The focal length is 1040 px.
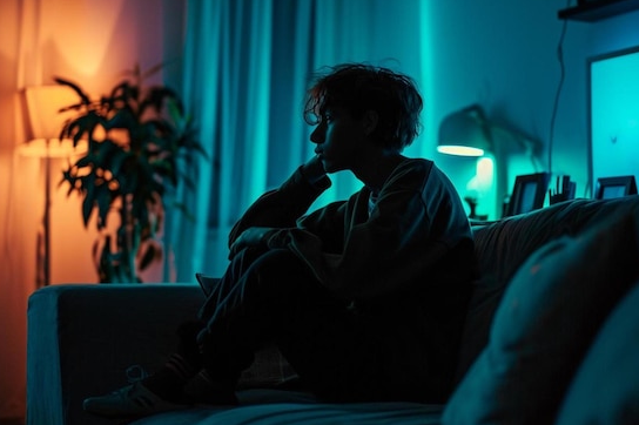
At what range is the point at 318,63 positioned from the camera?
4695 millimetres

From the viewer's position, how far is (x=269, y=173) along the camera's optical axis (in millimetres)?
4756

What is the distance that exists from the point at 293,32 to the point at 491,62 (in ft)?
3.71

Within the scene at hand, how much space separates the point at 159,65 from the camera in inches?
194

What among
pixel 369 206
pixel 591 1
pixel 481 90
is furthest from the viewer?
pixel 481 90

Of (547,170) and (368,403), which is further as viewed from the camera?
(547,170)

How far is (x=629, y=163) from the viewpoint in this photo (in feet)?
10.9

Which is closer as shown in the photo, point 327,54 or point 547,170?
point 547,170

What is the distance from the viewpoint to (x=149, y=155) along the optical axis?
4.49 m

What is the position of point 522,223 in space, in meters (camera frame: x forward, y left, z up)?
(2.08, -0.41, -0.02)

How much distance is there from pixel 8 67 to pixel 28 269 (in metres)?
0.89

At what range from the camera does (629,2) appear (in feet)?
10.7

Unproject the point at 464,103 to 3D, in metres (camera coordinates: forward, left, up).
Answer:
(4.14, -0.58, 0.43)

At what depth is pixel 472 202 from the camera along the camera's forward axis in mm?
3789

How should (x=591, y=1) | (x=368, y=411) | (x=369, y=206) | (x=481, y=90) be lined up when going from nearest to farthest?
1. (x=368, y=411)
2. (x=369, y=206)
3. (x=591, y=1)
4. (x=481, y=90)

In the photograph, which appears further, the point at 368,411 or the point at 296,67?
the point at 296,67

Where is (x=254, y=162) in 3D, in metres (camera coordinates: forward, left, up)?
(4.64, 0.29, 0.22)

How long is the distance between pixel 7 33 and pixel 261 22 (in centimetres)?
111

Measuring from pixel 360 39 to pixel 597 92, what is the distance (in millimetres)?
1500

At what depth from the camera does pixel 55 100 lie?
177 inches

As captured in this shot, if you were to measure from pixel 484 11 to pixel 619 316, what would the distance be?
3.18 metres

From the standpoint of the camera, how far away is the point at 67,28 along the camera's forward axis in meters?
4.80

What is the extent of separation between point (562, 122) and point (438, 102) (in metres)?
0.78
